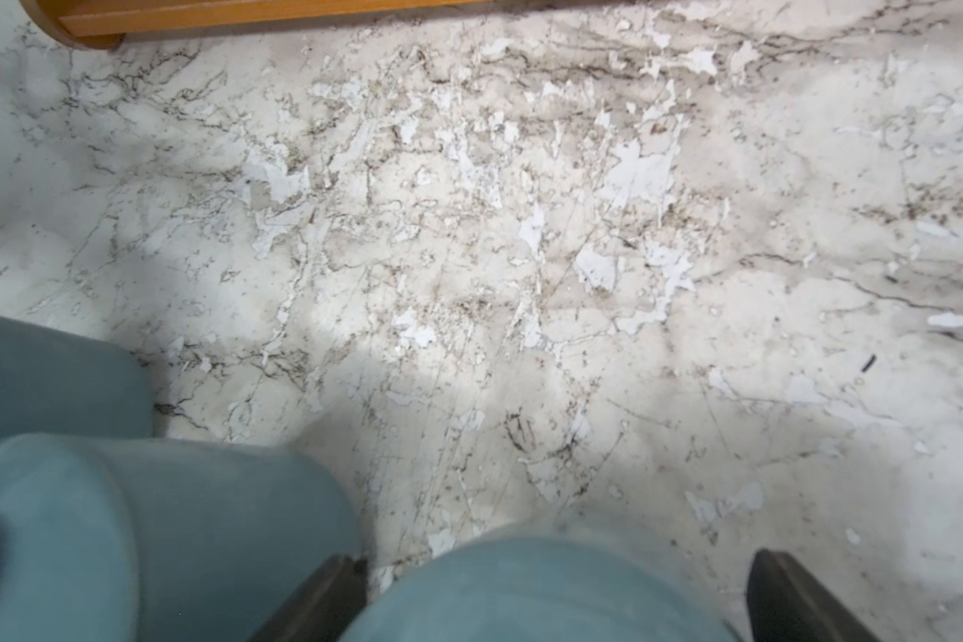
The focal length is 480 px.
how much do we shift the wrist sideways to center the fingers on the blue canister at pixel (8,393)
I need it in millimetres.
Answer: Left: 158 millimetres.
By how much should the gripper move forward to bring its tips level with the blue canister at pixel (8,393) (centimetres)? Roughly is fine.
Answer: Around 5 centimetres.
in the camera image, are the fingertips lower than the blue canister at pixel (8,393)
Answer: Yes.
